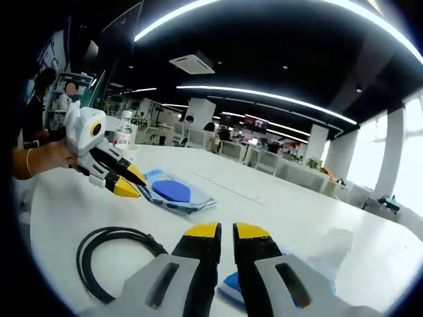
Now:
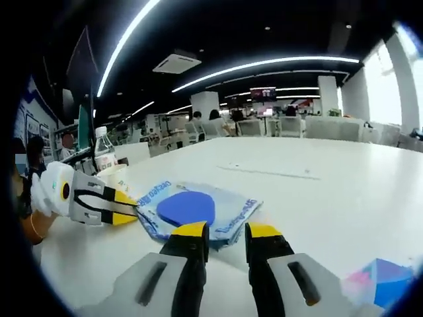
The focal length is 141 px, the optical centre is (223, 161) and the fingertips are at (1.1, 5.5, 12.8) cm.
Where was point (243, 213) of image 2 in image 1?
[207, 202]
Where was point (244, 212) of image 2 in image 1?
[208, 202]
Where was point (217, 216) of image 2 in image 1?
[191, 199]
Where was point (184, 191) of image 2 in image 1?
[172, 180]
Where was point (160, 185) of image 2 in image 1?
[156, 170]
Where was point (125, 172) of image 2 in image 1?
[135, 153]
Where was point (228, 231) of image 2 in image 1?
[198, 205]
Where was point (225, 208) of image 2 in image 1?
[197, 197]
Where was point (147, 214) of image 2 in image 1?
[146, 186]
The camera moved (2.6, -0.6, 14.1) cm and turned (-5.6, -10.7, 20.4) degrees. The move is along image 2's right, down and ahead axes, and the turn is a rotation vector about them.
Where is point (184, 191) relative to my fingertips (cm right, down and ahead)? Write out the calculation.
Match in image 1: (172, 180)
Lens distortion: too large to triangulate
Depth ≈ 26.4 cm
Right of the camera ≈ -7.6 cm
Down from the camera ≈ 6.0 cm
Offset = (right, down, depth) − fingertips = (-7.6, 6.0, 26.4) − (1.1, 5.5, 12.8) = (-8.7, 0.5, 13.6) cm
Between the fingers? no
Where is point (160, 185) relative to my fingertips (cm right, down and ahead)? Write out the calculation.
Match in image 1: (156, 170)
Lens distortion: too large to triangulate
Depth ≈ 29.3 cm
Right of the camera ≈ -14.2 cm
Down from the camera ≈ 5.5 cm
Offset = (right, down, depth) − fingertips = (-14.2, 5.5, 29.3) − (1.1, 5.5, 12.8) = (-15.3, 0.0, 16.5) cm
Between the fingers? no
